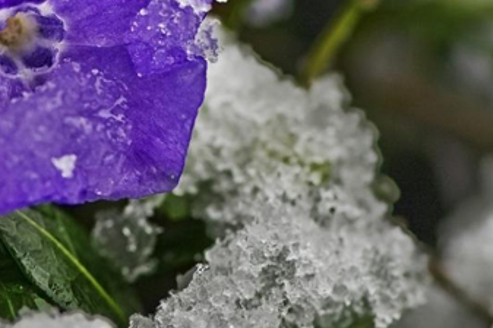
- lens-to-periwinkle flower located at (47, 56) distance (cm): 17.0
- straight-line distance the periwinkle flower located at (47, 56) to the green leaf located at (65, 262) (cm): 1.9
- the green leaf located at (65, 262) depth estimate (cm): 17.2
